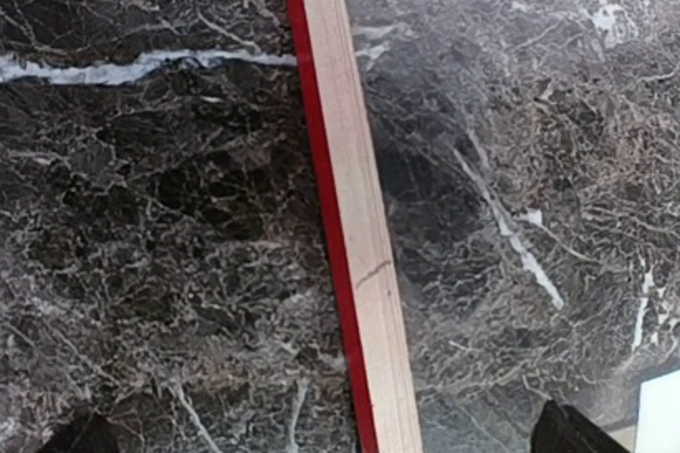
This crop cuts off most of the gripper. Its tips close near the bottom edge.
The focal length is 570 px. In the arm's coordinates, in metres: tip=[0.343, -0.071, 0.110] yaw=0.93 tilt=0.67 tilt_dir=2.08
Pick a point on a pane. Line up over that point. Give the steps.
Pane: pixel (598, 111)
Going straight down, the gripper lands at: (239, 357)
Error right in the image ≈ 0.165 m
Error up in the image ≈ 0.095 m
Image right, in the arm's axes = (cos(yaw), sin(yaw)) = (cos(0.93), sin(0.93)) = (0.598, 0.802)
Image up, in the arm's axes = (-sin(yaw), cos(yaw)) = (-0.802, 0.598)
Move = error right × image right + error up × image up = 0.165 × (0.598, 0.802) + 0.095 × (-0.802, 0.598) = (0.022, 0.189) m
Goal = tip + move = (0.343, -0.071) + (0.022, 0.189) = (0.365, 0.118) m
Distance to move = √(0.022² + 0.189²) = 0.190 m
Lined up to begin with (within 0.02 m)? 0.190 ≥ 0.02, so no
